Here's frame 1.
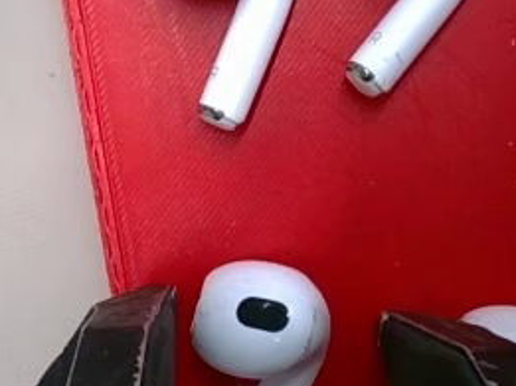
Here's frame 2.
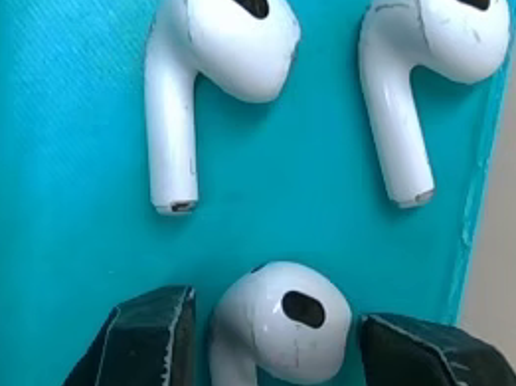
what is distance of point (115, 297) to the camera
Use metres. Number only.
0.099
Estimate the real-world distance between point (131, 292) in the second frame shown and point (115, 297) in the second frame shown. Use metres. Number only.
0.002
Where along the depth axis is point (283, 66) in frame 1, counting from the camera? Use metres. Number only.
0.104
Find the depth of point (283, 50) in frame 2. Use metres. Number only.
0.096
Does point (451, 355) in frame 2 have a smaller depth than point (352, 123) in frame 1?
Yes
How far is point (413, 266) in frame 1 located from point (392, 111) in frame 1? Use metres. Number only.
0.020
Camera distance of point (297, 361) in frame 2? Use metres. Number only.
0.093
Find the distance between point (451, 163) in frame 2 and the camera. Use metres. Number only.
0.107
